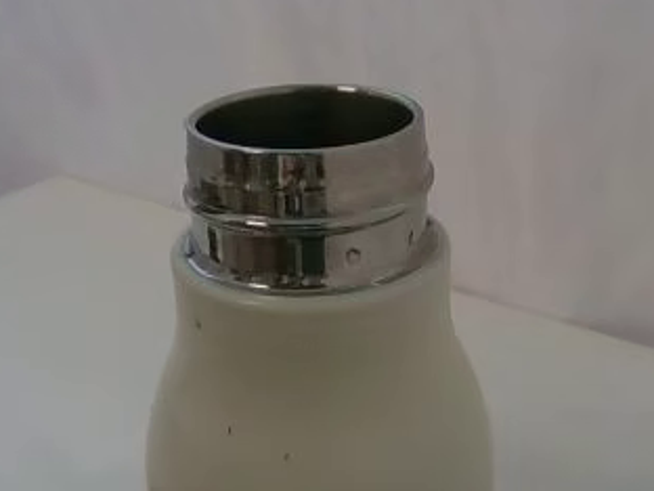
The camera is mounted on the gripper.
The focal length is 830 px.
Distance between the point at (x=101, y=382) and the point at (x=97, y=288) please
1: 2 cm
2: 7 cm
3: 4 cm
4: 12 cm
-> 4: 12 cm
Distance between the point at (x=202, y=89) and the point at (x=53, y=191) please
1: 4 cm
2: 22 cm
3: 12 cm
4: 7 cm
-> 2: 22 cm
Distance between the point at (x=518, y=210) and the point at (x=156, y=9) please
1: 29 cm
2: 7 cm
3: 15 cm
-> 1: 29 cm
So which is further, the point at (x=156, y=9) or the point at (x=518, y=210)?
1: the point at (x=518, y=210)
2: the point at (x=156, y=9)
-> 2: the point at (x=156, y=9)
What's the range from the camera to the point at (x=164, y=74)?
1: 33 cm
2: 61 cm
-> 2: 61 cm
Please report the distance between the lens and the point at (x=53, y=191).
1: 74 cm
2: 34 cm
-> 1: 74 cm
